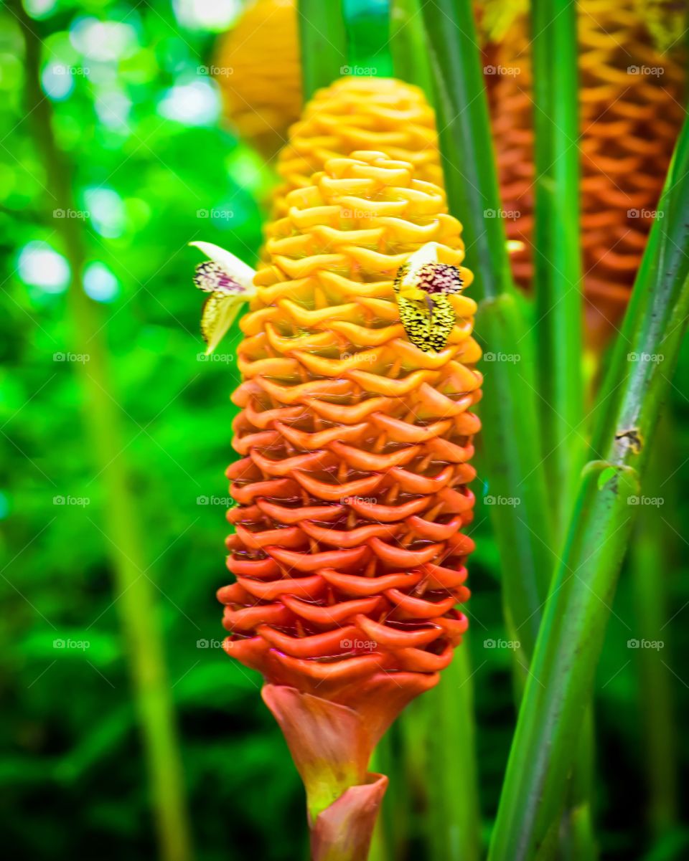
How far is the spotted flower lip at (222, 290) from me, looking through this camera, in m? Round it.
Its depth is about 0.49 metres.
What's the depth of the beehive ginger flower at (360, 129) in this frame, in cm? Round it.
48 centimetres from the camera.
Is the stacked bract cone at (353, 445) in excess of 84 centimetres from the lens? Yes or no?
No.
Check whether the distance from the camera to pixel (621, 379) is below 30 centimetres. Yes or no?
No.
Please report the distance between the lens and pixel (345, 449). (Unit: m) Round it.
The depth is 0.45 metres.
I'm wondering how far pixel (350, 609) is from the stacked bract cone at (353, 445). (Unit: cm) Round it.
~5 centimetres
